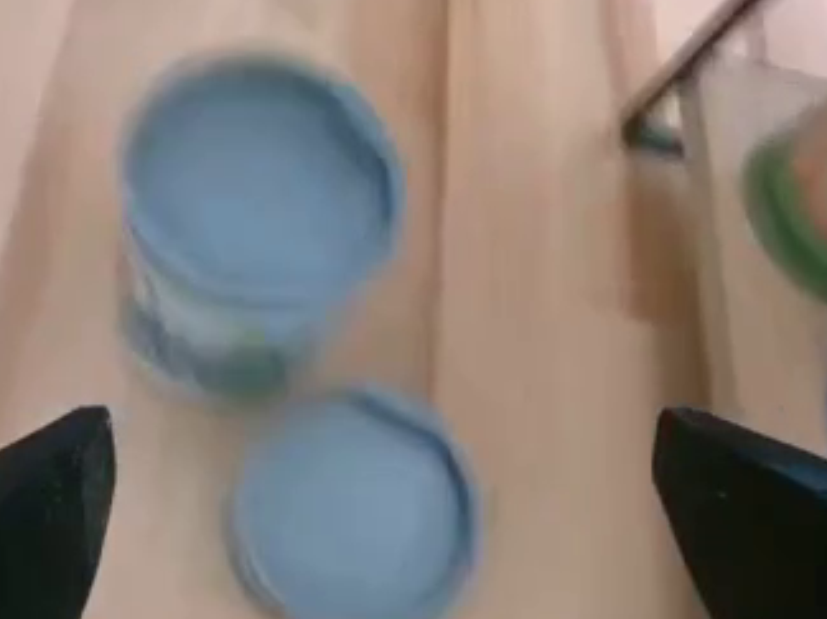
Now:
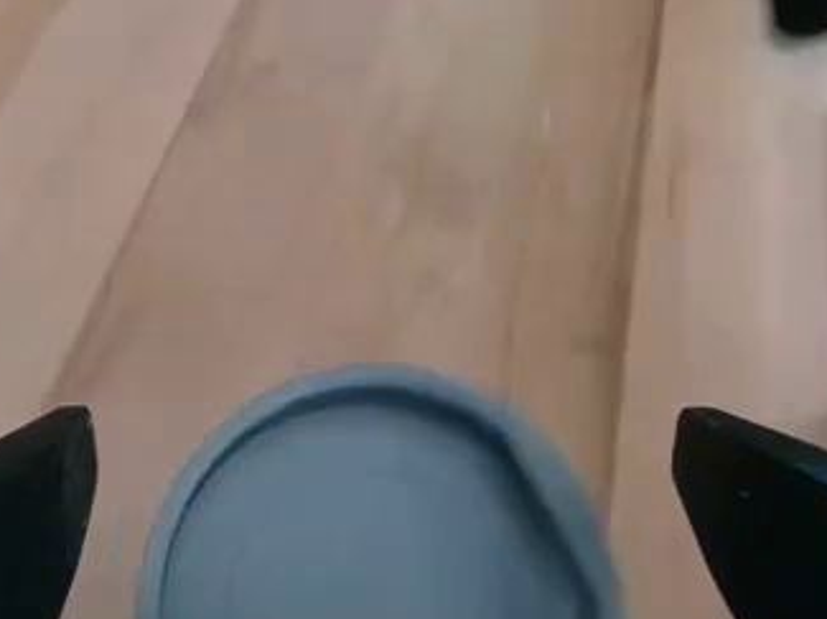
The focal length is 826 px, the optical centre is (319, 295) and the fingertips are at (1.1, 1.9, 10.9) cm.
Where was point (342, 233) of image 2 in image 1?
[222, 39]
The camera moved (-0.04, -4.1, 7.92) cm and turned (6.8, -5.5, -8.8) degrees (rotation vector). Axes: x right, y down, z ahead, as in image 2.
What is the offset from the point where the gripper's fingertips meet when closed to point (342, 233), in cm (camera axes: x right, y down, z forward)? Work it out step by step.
Same point in image 1: (222, 39)
Lens distortion: small
With the camera's turn undone = (222, 39) rotated by (-6.8, 5.5, 8.8) degrees = (335, 138)
Shift in y = 138 − 233 = -95 px
Pixels from centre = 138 − 295 = -157 px
Depth = (focal length × move down − pixels from centre × move ahead) ÷ shift = (826 × (-4.1) − (-157) × 7.92) ÷ (-95) = (-3386.6 − (-1243.44)) ÷ (-95) = -2143.16 ÷ (-95) = 22.6 cm
Right of the camera = (x − centre x) × depth ÷ focal length = (342 − 319) × 22.6 ÷ 826 = 0.6 cm
Down from the camera = (y − centre y) × depth ÷ focal length = (233 − 295) × 22.6 ÷ 826 = -1.7 cm
Offset = (right, down, depth) − fingertips = (0.6, -1.7, 22.6) − (1.1, 1.9, 10.9) = (-0.5, -3.6, 11.7) cm
If I closed now, would that point be between the fingertips? no
